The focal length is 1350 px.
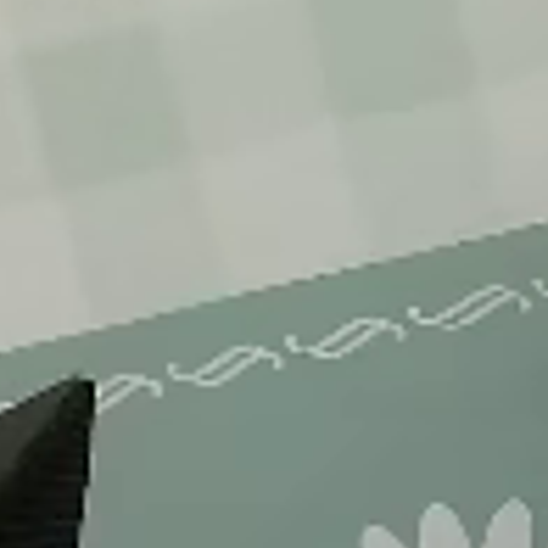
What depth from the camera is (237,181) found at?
14.15 inches

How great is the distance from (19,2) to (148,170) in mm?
55

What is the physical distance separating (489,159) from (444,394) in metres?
0.066

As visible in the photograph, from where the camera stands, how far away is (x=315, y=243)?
36.1 cm

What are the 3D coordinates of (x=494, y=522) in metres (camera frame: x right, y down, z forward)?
(0.061, 0.069, 0.372)

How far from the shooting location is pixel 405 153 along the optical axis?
1.157ft

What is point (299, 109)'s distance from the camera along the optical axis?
0.353 m

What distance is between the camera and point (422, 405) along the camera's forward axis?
0.368 metres

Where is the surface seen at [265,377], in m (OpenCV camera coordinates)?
(-0.002, 0.028, 0.371)

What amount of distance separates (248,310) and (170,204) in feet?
0.117

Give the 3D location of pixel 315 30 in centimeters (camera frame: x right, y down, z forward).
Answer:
(1.1, -6.3, 34.8)

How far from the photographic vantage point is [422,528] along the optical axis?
1.230 feet

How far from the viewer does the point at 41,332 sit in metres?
0.375

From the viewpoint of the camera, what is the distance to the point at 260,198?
14.16 inches

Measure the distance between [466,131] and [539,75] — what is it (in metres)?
0.024

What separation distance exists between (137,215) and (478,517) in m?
0.125

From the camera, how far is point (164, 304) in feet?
1.212

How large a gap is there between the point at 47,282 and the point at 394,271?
3.72 inches
